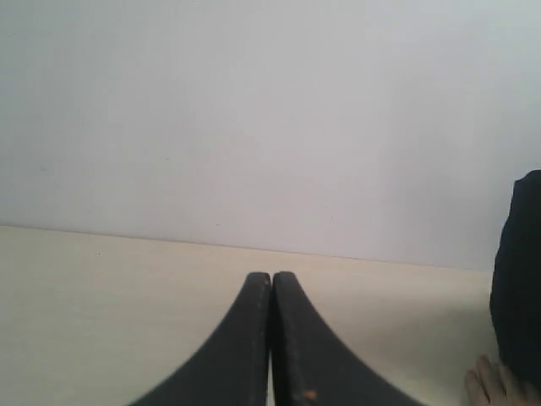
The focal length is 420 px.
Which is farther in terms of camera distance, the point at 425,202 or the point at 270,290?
the point at 425,202

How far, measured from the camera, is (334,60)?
0.65 m

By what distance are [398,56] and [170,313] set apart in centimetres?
51.2

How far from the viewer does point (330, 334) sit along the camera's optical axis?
3.35 inches

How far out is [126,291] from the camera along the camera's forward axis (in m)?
0.66

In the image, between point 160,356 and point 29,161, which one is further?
point 29,161

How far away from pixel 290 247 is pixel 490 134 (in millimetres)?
391

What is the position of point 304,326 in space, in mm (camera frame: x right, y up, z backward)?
(7, -29, -86)

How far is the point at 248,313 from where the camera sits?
0.09 m

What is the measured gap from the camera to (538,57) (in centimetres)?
61.6

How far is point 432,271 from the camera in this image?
2.517ft

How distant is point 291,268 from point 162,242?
25.5cm

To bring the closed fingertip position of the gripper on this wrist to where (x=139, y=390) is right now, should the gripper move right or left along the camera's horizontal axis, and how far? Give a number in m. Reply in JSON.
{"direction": "left", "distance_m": 0.149}

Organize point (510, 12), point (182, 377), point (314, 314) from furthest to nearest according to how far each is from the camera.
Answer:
point (510, 12)
point (314, 314)
point (182, 377)

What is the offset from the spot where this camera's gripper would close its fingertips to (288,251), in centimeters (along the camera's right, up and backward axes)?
(3.8, -9.2, -67.7)

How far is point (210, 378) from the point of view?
0.221ft

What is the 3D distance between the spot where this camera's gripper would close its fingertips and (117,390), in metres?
0.45

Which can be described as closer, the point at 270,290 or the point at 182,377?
the point at 182,377

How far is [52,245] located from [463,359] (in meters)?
0.70

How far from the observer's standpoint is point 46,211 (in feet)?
2.67

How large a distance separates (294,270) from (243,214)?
0.453 ft

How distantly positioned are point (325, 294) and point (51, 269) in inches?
17.89

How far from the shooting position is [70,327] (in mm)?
570

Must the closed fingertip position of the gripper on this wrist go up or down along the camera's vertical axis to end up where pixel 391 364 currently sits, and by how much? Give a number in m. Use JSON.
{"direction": "down", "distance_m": 0.197}

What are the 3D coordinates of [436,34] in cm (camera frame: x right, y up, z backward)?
(24.6, 22.4, -61.7)

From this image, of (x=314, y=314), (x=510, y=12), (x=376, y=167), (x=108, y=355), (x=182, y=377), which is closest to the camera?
(x=182, y=377)

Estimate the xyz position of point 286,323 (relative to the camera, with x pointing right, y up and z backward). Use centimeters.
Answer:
(0.4, -2.9, -8.8)
